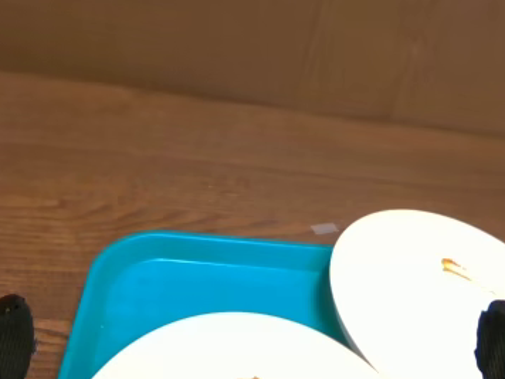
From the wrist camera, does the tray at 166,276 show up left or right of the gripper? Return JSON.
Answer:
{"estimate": "left"}
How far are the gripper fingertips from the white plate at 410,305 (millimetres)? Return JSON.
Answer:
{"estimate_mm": 284}
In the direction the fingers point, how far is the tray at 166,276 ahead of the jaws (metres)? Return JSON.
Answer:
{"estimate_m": 0.186}
